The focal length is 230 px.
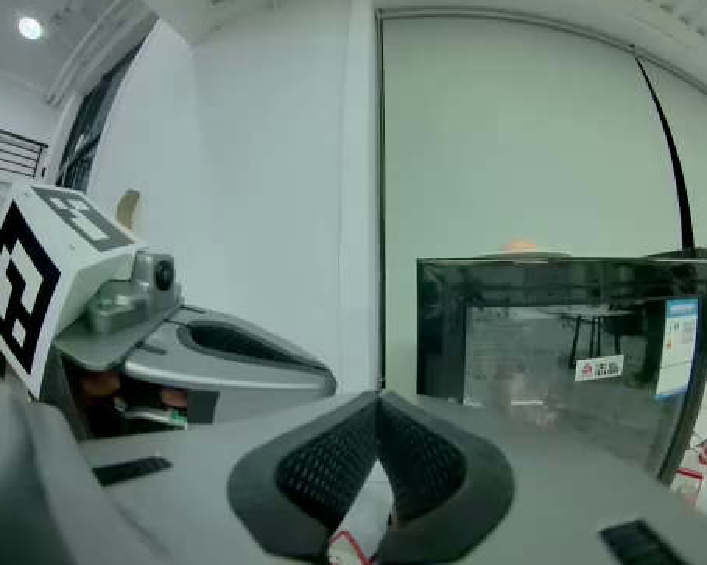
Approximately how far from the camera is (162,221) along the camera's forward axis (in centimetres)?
104.1

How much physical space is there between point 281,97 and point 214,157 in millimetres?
421

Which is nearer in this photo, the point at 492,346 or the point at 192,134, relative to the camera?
the point at 492,346

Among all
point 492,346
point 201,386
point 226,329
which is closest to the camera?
point 201,386

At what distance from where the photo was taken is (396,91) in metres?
0.915

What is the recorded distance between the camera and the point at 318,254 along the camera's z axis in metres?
0.829

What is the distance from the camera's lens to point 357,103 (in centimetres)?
77.4

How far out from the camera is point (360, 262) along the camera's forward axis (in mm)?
787

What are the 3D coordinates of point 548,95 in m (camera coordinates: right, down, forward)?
(0.964, -0.942, 0.742)

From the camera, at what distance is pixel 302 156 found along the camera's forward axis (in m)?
0.842

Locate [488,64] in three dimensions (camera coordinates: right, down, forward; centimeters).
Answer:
(66.6, -112.2, 80.9)

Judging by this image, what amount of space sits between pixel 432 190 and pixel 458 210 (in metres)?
0.137

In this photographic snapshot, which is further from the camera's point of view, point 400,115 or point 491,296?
point 400,115

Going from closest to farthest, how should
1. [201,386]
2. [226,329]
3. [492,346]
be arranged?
[201,386] < [226,329] < [492,346]

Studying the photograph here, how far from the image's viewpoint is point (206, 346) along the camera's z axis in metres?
0.138

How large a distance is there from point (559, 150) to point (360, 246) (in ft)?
3.424

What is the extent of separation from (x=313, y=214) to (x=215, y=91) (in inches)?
40.40

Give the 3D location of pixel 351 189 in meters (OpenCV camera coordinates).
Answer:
(-0.012, -0.325, 0.784)

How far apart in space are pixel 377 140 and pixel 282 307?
787mm

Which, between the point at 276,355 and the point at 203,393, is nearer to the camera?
the point at 203,393

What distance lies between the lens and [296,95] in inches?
33.81

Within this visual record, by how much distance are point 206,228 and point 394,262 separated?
839 mm

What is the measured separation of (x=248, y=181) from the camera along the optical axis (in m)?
0.909
